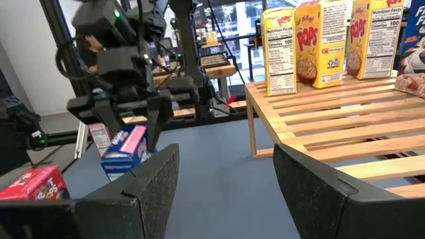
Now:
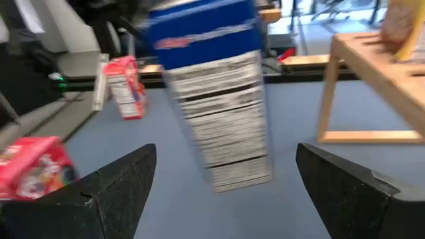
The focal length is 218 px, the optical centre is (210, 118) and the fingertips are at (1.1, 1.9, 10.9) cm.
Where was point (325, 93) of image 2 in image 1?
[250, 126]
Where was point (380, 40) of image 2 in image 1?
[265, 86]
